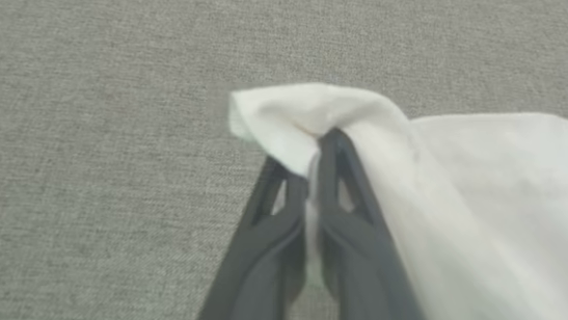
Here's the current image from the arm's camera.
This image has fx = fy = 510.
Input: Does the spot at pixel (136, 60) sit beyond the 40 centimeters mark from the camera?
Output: no
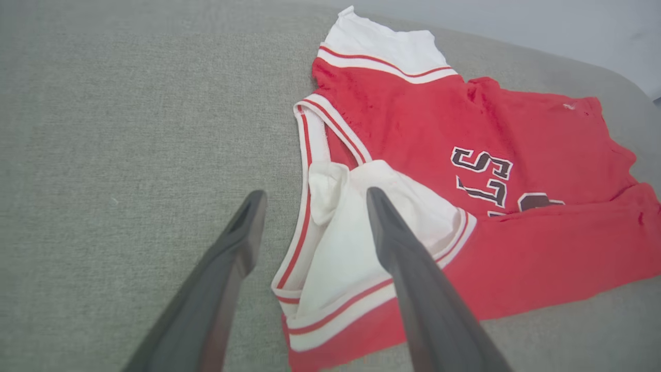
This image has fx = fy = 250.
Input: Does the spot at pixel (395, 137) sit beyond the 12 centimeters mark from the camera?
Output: yes
